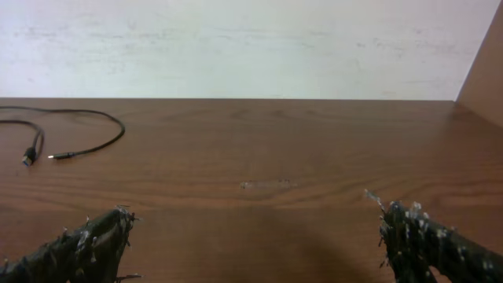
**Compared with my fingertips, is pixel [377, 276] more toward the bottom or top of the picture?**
bottom

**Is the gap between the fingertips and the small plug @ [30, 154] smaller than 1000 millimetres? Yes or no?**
yes

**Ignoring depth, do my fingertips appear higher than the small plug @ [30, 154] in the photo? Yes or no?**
no

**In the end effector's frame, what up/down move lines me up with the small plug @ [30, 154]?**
110 millimetres down

